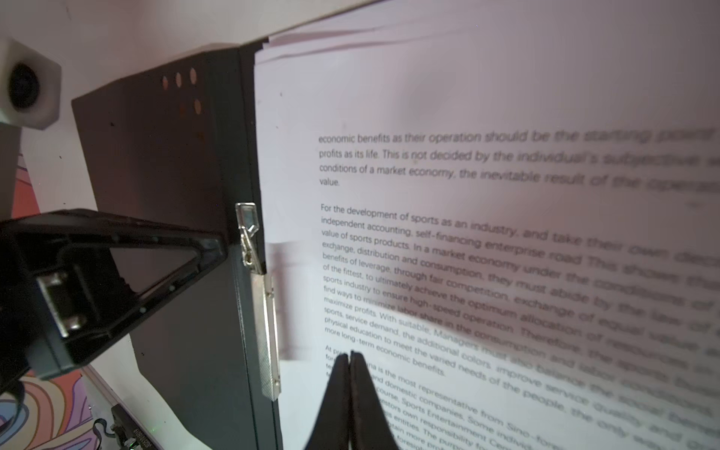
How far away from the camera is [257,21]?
0.12 metres

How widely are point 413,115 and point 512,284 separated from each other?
0.07 meters

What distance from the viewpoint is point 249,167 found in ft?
0.45

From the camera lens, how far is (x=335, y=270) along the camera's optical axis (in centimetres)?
12.4

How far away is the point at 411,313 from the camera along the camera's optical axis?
4.31 inches

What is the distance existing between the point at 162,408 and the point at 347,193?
391 millimetres

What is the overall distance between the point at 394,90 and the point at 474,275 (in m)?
0.07

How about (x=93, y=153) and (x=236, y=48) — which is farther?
(x=93, y=153)

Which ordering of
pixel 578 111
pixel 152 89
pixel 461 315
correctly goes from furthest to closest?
pixel 152 89 > pixel 461 315 > pixel 578 111

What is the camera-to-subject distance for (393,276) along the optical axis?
4.31 inches

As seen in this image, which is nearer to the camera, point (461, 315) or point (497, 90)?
point (497, 90)

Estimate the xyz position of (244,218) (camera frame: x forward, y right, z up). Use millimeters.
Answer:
(146, -60, 3)

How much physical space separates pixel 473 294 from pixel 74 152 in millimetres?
402

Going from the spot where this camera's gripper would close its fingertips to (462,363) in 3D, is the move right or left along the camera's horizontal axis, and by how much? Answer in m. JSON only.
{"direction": "right", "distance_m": 0.048}

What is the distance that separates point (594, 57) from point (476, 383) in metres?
0.11

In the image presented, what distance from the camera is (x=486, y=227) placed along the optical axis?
0.284 feet

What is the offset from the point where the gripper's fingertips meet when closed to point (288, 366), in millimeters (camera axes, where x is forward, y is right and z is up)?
(66, -36, -34)

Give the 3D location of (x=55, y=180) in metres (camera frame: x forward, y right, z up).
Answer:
(0.331, -0.384, 0.055)

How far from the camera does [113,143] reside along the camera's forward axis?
0.693ft

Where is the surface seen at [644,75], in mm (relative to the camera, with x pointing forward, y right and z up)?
(62, 73, 34)

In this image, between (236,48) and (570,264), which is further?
(236,48)

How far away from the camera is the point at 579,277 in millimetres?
77

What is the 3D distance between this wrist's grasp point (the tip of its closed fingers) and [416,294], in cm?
4.0

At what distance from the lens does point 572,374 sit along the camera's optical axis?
0.09 metres

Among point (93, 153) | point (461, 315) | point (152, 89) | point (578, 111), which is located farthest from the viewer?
point (93, 153)

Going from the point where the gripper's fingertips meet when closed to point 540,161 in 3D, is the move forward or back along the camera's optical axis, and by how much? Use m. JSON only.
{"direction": "back", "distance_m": 0.019}

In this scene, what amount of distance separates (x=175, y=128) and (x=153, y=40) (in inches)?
2.07
